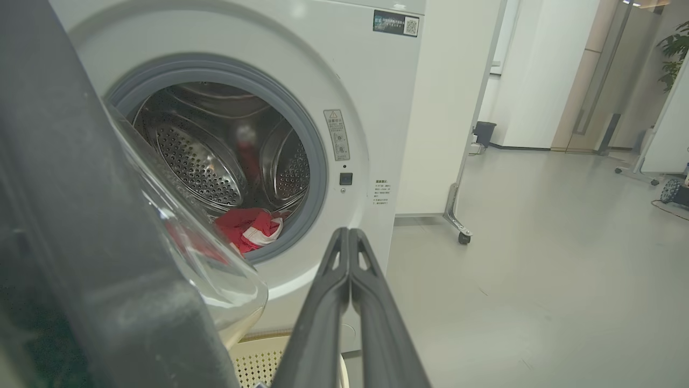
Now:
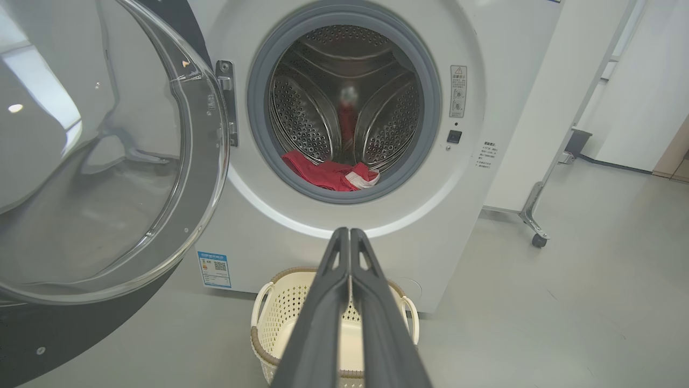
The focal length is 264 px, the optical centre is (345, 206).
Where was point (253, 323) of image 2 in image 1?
out of view
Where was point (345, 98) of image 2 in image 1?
[242, 138]
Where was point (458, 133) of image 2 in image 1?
[349, 175]
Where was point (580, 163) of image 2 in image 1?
[491, 150]
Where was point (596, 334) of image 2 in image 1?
[523, 322]
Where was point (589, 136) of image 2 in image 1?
[494, 126]
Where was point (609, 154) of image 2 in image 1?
[513, 139]
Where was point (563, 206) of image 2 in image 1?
[481, 196]
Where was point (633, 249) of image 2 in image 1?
[544, 227]
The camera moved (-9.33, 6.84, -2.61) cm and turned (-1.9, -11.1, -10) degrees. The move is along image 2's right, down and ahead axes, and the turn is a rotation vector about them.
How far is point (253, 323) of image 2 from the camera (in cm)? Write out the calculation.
Same point in image 1: out of view, so can't triangulate
Estimated depth: about 41.8 cm
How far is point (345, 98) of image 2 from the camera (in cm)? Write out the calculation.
Same point in image 1: (242, 138)
Lens distortion: small
Corrected for the turn = (242, 138) rotated by (1.9, 11.1, 10) degrees = (310, 120)
Shift in x = 310 - 345 = -35 px
Pixels from centre = 310 - 345 = -35 px
Depth = (focal length * move right - pixels from centre * move ahead) / shift = (264 * (-9.33) - (-35) * (-2.61)) / (-35) = (-2463.12 - 91.35) / (-35) = -2554.47 / (-35) = 73.0 cm
